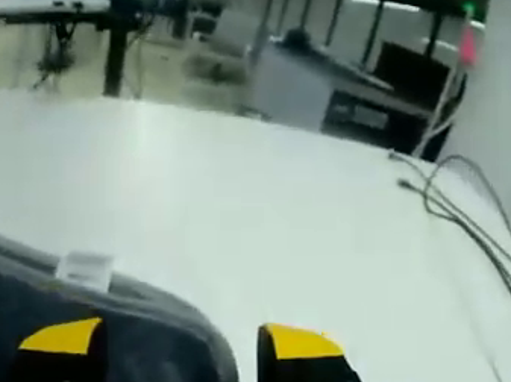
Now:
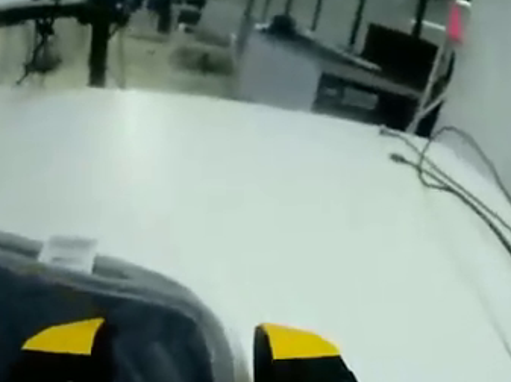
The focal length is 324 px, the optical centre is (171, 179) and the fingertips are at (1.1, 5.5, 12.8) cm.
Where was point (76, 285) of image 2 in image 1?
[92, 303]
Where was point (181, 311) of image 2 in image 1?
[195, 334]
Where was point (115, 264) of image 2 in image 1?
[131, 283]
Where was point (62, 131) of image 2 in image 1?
[78, 140]
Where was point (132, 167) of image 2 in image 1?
[146, 182]
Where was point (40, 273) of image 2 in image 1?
[59, 290]
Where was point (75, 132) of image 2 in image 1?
[90, 142]
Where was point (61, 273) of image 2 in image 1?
[78, 291]
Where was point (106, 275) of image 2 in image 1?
[122, 294]
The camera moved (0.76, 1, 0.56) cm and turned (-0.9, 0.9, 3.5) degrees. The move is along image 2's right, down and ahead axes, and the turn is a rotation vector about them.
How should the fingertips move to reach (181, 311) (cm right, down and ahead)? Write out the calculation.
Match in image 1: (195, 334)
Lens distortion: too large to triangulate
Estimated depth ≈ 12.5 cm
Right of the camera ≈ 0.4 cm
Down from the camera ≈ 5.4 cm
Offset = (right, down, depth) − fingertips = (0.4, 5.4, 12.5) − (1.1, 5.5, 12.8) = (-0.7, -0.1, -0.3) cm
Between the fingers? yes
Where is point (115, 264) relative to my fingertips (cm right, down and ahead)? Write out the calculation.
Match in image 1: (131, 283)
Lens distortion: small
Corrected for the turn = (131, 283) rotated by (0.9, -0.9, -3.5) degrees = (132, 280)
Shift in x = 132 − 115 = 17 px
Pixels from centre = 132 − 171 = -39 px
Depth = (focal length × move right − pixels from centre × move ahead) ÷ shift = (324 × 0.76 − (-39) × 0.56) ÷ 17 = (246.24 − (-21.84)) ÷ 17 = 268.08 ÷ 17 = 15.8 cm
Right of the camera ≈ -2.8 cm
Down from the camera ≈ 4.3 cm
Offset = (right, down, depth) − fingertips = (-2.8, 4.3, 15.8) − (1.1, 5.5, 12.8) = (-3.9, -1.2, 3.0) cm
Between the fingers? no
